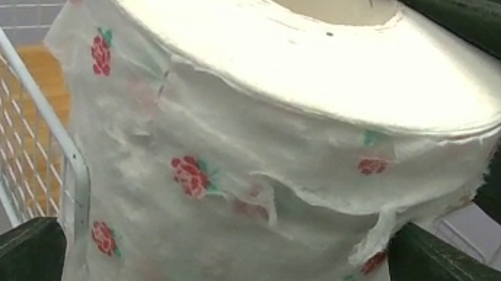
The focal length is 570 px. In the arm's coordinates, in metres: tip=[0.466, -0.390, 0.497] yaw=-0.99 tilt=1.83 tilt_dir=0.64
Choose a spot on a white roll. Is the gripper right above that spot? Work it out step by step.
White roll: at (273, 115)
Where the gripper would land: (218, 237)
Error right in the picture ≈ 0.000 m
Error up in the picture ≈ -0.023 m (measured parallel to the ground, though from here the point appears above the landing spot)
Picture right, in the arm's axes = (cos(yaw), sin(yaw)) = (cos(-0.99), sin(-0.99)) = (0.549, -0.836)
Picture up, in the arm's axes = (-sin(yaw), cos(yaw)) = (0.836, 0.549)
Move = error right × picture right + error up × picture up = 0.000 × (0.549, -0.836) + (-0.023) × (0.836, 0.549) = (-0.019, -0.013) m
Target = tip + move = (0.466, -0.390) + (-0.019, -0.013) = (0.447, -0.403) m
Distance to move = √((-0.019)² + (-0.013)²) = 0.023 m
Lined up (within 0.02 m)? 0.023 ≥ 0.02, so no
